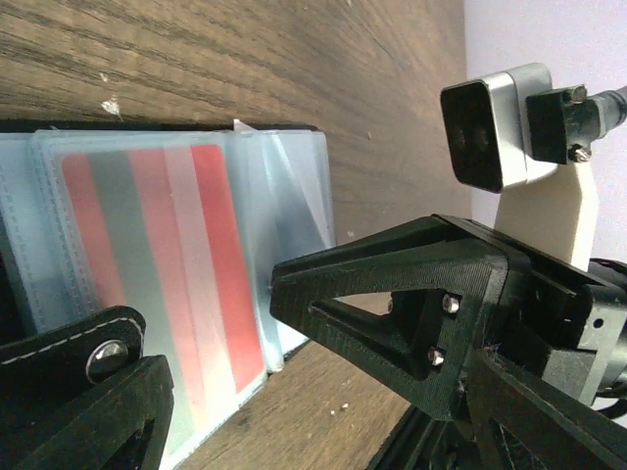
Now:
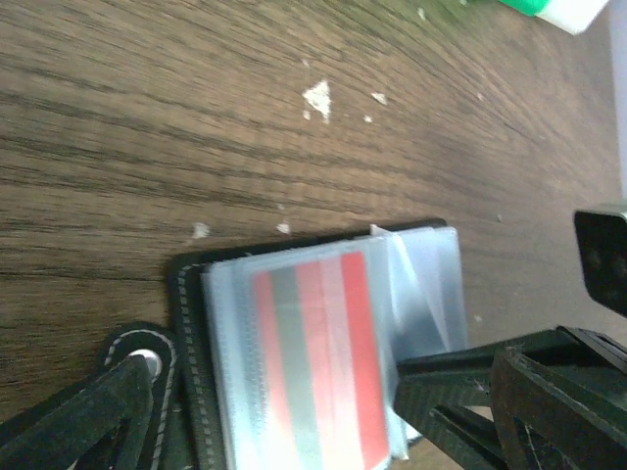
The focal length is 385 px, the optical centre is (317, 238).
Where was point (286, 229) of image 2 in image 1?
[116, 110]
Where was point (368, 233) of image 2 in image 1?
[230, 128]
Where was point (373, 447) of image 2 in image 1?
[246, 366]
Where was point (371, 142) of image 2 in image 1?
[228, 21]
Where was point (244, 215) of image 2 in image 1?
[44, 80]
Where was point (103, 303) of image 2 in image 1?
out of view
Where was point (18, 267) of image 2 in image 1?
out of view
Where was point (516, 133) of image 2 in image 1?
[384, 52]
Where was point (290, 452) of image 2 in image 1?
hidden
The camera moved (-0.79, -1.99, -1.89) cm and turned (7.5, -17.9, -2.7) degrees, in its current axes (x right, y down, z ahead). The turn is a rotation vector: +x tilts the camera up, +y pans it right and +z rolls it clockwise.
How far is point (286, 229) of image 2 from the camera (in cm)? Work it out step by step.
In image 1: (116, 110)
Lens distortion: small
Without the rotation = (116, 110) rotated by (-7.5, 17.9, 2.7) degrees = (260, 168)
Shift in y = 168 - 229 = -61 px
Pixels from centre = 168 - 238 = -70 px
Depth = (focal length × move down - pixels from centre × move ahead) / shift = (385 × (-1.99) - (-70) × (-1.89)) / (-61) = (-766.15 - 132.3) / (-61) = -898.45 / (-61) = 14.7 cm
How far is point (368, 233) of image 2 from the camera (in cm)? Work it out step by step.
In image 1: (230, 128)
Lens distortion: small
Without the rotation = (230, 128) rotated by (-7.5, 17.9, 2.7) degrees = (356, 182)
Shift in y = 182 - 233 = -51 px
Pixels from centre = 182 - 238 = -56 px
Depth = (focal length × move down - pixels from centre × move ahead) / shift = (385 × (-1.99) - (-56) × (-1.89)) / (-51) = (-766.15 - 105.84) / (-51) = -871.99 / (-51) = 17.1 cm
